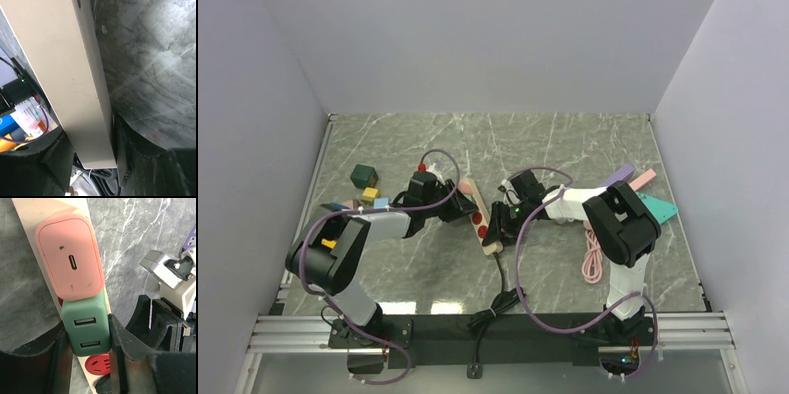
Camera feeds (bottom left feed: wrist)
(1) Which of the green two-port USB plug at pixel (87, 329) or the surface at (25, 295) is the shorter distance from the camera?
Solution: The green two-port USB plug at pixel (87, 329) is closer to the camera.
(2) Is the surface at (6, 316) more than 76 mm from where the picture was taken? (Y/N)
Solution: Y
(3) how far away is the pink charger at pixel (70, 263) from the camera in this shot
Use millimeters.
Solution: Looks like 100 mm.
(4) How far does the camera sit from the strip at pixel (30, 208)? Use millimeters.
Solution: The camera is 115 mm from the strip at pixel (30, 208).
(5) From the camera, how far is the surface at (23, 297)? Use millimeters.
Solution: The depth is 147 mm.
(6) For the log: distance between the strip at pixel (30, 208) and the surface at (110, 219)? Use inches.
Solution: I get 4.5 in.
